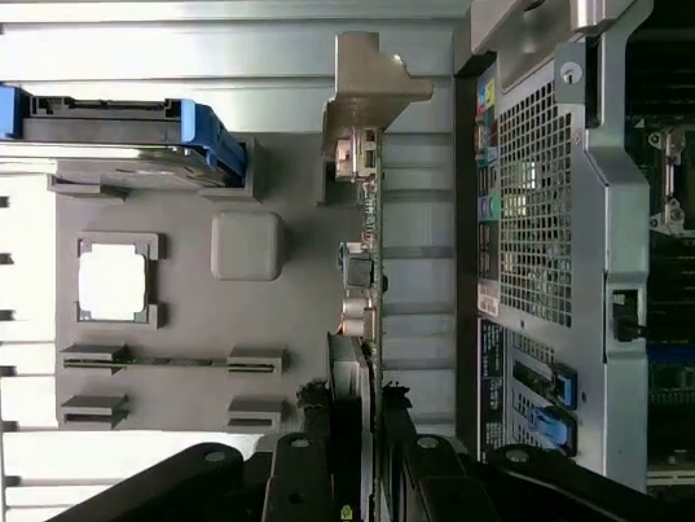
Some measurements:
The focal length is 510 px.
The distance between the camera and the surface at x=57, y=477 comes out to 35.8 cm.
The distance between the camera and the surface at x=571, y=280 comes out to 22.1 cm.
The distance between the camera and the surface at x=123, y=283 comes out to 32.8 cm.
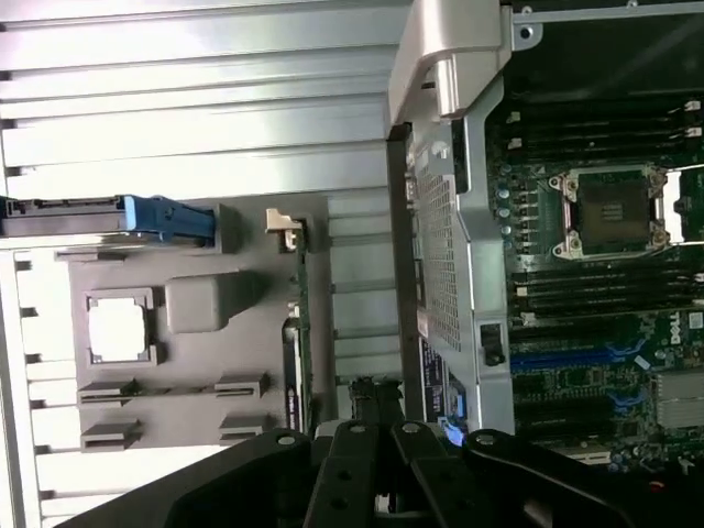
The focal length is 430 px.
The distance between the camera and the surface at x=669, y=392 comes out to 35.4 cm.
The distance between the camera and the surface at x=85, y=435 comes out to 34.0 cm.
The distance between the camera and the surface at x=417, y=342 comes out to 35.6 cm.
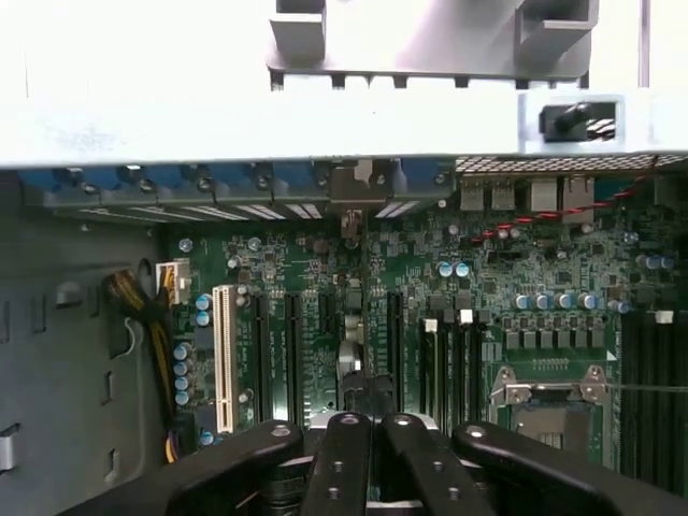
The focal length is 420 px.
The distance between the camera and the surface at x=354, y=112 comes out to 10.5 cm.
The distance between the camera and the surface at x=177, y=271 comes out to 23.6 cm.
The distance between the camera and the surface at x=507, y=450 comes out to 9.3 cm.
